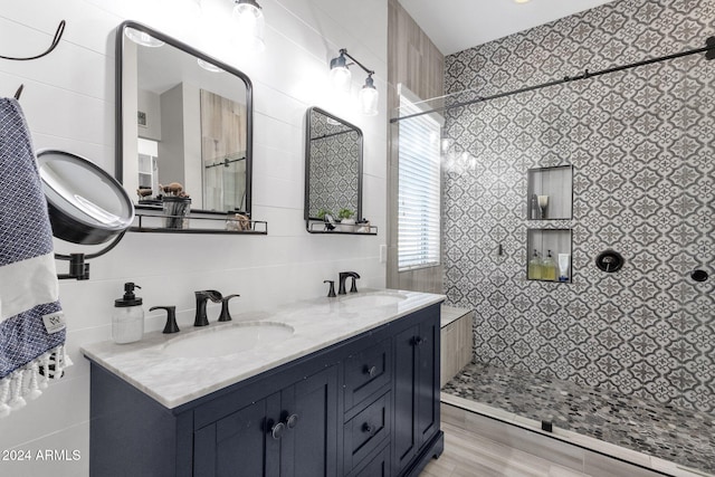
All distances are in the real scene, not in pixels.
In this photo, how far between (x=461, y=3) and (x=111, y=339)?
9.83 feet

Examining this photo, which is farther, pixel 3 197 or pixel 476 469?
pixel 476 469

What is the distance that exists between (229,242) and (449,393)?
5.97 ft

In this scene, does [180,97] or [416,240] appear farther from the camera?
[416,240]

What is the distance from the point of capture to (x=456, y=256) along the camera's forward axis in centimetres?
279

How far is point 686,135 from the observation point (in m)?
2.20

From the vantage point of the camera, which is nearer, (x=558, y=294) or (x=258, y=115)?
(x=258, y=115)

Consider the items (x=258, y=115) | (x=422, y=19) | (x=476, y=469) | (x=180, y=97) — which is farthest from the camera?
(x=422, y=19)

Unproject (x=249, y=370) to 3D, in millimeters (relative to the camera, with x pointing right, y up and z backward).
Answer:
(-254, -310, -819)

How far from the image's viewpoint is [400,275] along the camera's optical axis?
2.55 metres

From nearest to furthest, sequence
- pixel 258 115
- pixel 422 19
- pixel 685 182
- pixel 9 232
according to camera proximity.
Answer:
pixel 9 232, pixel 258 115, pixel 685 182, pixel 422 19

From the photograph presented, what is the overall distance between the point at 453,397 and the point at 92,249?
2169 millimetres

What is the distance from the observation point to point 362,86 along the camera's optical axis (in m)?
2.15

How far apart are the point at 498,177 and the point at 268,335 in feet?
6.92

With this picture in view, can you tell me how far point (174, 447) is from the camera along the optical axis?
2.29 feet

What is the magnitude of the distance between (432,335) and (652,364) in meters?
1.70

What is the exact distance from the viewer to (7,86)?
0.87 metres

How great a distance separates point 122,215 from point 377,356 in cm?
95

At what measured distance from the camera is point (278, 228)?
1.59m

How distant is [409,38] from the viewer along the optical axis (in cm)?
273

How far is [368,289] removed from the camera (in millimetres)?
2125

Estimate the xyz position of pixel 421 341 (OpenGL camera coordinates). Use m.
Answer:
(0.31, -0.49, -1.65)

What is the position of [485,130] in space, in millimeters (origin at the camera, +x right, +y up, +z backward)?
(983, 832, -2676)
